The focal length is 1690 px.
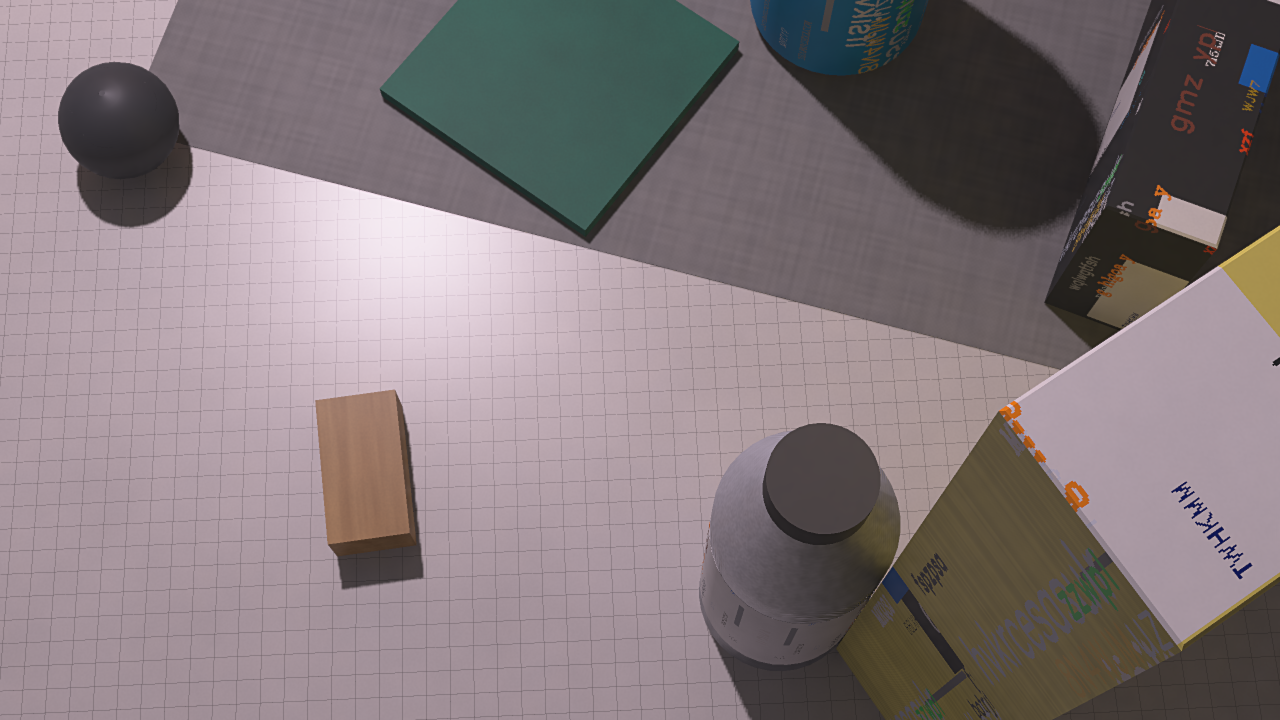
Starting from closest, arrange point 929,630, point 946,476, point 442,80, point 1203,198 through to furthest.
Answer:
point 929,630, point 1203,198, point 946,476, point 442,80

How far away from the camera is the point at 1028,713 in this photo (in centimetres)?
41.4

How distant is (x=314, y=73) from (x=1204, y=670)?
393 mm

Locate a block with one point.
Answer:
(365, 473)

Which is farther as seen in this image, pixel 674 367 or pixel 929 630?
pixel 674 367

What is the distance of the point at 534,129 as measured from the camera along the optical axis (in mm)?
638

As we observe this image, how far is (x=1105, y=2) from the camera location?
663 millimetres

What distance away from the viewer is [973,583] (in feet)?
1.29

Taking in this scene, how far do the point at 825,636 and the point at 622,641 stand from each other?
88 millimetres

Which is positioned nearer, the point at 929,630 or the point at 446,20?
the point at 929,630

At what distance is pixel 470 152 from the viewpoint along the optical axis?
63.6 cm

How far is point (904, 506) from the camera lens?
0.60 m

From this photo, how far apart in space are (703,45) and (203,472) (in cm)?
24.6

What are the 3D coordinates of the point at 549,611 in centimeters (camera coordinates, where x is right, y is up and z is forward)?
(-3.1, -8.7, 58.5)

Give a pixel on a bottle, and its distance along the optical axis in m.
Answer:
(796, 545), 0.456 m

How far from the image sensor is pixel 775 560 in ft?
1.52

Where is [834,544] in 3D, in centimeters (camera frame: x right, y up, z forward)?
(5.2, -5.0, 45.5)

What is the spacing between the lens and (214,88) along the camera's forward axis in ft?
2.13

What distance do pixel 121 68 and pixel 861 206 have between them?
276 millimetres
